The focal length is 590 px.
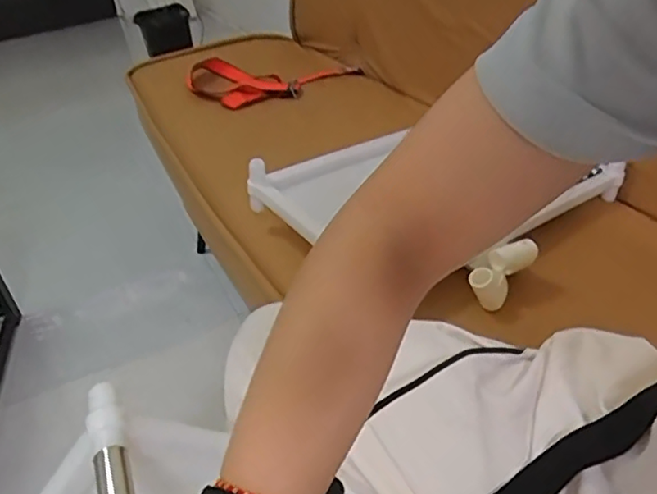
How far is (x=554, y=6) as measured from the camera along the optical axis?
248 millimetres

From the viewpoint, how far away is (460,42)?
1478 mm

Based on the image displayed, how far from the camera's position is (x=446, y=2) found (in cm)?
146.5

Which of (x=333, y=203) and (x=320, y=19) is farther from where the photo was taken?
(x=320, y=19)

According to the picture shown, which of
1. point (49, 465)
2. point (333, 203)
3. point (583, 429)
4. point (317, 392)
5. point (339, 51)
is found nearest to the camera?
point (317, 392)

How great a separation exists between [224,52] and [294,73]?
24.8 cm

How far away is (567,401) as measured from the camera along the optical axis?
43.1 centimetres

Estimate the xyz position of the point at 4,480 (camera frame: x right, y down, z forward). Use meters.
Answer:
(-0.535, 0.385, 0.981)

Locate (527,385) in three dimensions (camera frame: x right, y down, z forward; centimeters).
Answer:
(14.8, 10.3, 44.3)

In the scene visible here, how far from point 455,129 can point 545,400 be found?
24.9 centimetres

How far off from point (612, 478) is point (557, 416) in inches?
2.09

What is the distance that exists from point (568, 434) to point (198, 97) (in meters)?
1.17

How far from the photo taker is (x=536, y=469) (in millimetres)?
402

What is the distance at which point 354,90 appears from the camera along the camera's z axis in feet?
4.63

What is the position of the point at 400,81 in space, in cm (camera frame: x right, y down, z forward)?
(17.6, -40.5, 145.6)

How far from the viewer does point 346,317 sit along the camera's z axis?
273 millimetres

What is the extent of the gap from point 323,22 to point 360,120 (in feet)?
0.89

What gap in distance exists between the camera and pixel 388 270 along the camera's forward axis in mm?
278

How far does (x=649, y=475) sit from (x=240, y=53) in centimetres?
146.6

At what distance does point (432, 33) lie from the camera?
1.47m

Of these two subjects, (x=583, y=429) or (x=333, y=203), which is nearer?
(x=583, y=429)

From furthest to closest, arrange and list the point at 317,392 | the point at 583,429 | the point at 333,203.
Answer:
the point at 333,203 > the point at 583,429 > the point at 317,392

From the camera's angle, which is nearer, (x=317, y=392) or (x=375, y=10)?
(x=317, y=392)
